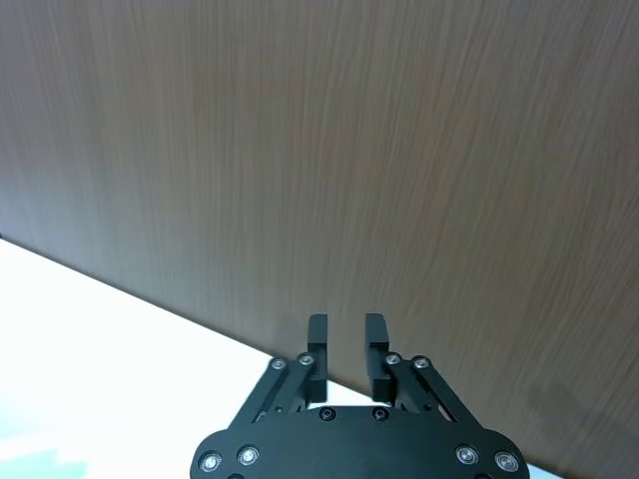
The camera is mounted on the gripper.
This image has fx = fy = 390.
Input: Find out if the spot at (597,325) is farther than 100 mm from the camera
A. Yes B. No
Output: A.
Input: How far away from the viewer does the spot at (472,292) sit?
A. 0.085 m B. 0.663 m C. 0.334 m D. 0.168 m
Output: C.
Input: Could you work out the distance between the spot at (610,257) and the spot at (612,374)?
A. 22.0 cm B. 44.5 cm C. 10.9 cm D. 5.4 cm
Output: C.
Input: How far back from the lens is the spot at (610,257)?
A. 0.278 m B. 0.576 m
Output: A.
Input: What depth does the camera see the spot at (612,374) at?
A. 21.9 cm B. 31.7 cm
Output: B.
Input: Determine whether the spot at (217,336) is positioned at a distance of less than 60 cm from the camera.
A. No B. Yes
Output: B.
